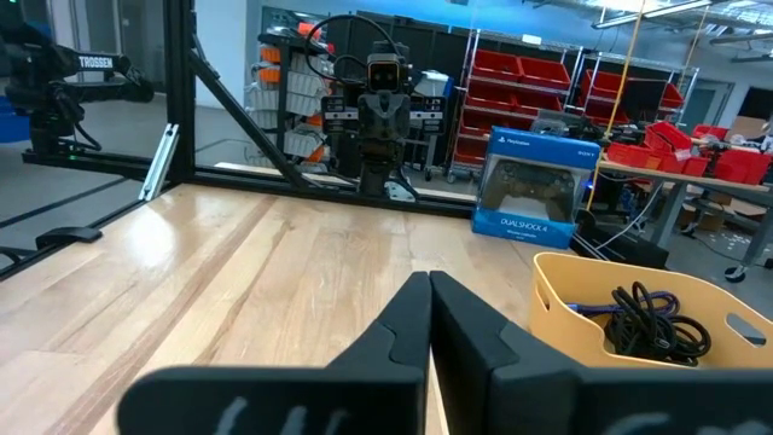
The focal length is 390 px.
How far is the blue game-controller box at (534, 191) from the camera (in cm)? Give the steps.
True span ≈ 18.3 cm
Edges: (525, 241), (546, 135)
Span in the image = √((546 - 525)² + (241 - 135)²) = 108 px
Distance = focal length × true span / span in the image = 390 × 18.3 / 108 = 66.1 cm
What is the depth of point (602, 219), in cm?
366.6
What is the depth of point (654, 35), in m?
4.277
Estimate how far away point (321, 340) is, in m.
0.366
